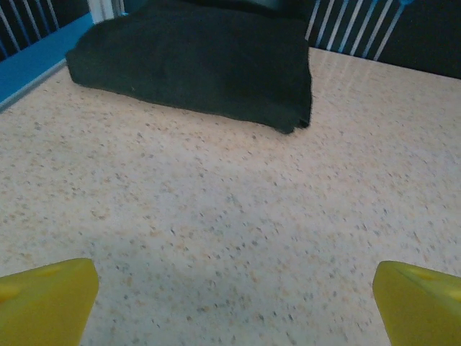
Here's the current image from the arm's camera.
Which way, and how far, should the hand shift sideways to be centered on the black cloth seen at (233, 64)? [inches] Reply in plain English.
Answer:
The left-right offset of the black cloth seen at (233, 64) with respect to the end effector is 0.1 in left.
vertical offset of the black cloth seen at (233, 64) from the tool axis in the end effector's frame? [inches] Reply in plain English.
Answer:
On the wrist cam picture, the black cloth seen at (233, 64) is away from where the fingers aim, vertically, by 1.7 in up.
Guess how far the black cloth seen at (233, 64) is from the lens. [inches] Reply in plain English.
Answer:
The black cloth seen at (233, 64) sits 10.2 in from the camera.
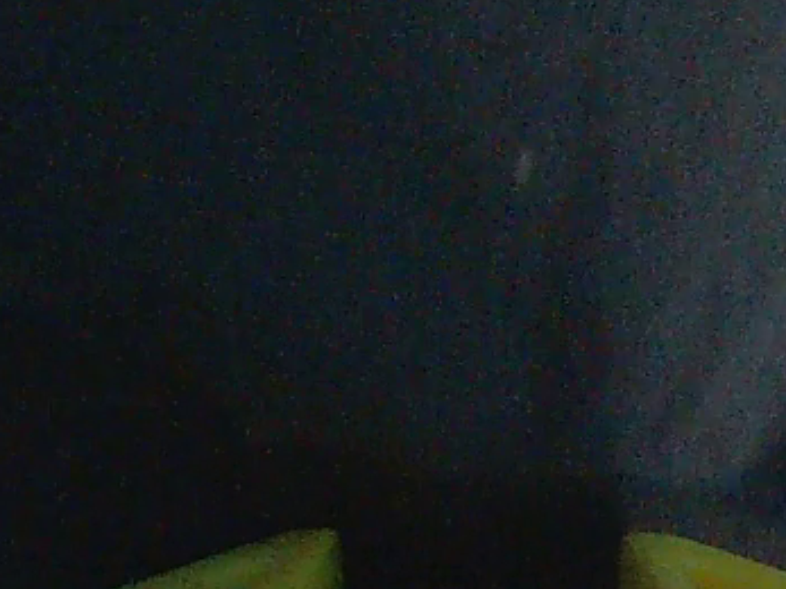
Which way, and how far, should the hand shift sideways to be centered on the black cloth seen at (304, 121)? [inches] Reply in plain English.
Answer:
The left-right offset of the black cloth seen at (304, 121) with respect to the end effector is 0.7 in left.
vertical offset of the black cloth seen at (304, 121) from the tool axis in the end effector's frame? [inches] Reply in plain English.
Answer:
On the wrist cam picture, the black cloth seen at (304, 121) is away from where the fingers aim, vertically, by 1.8 in up.
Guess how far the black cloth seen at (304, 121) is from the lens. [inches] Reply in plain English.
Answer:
The black cloth seen at (304, 121) sits 3.3 in from the camera.
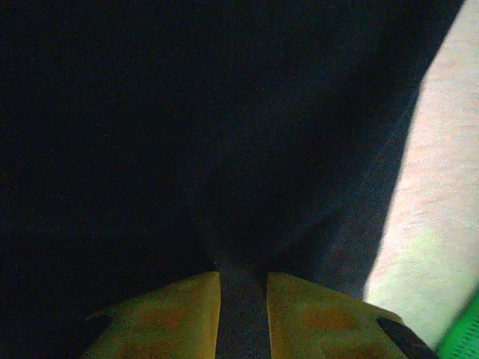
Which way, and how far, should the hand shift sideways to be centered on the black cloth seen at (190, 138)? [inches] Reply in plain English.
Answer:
The left-right offset of the black cloth seen at (190, 138) with respect to the end effector is 0.6 in left.
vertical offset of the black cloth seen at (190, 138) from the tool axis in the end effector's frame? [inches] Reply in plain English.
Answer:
On the wrist cam picture, the black cloth seen at (190, 138) is away from where the fingers aim, vertically, by 1.7 in up.
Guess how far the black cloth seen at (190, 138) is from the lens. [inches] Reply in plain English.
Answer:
The black cloth seen at (190, 138) sits 3.4 in from the camera.
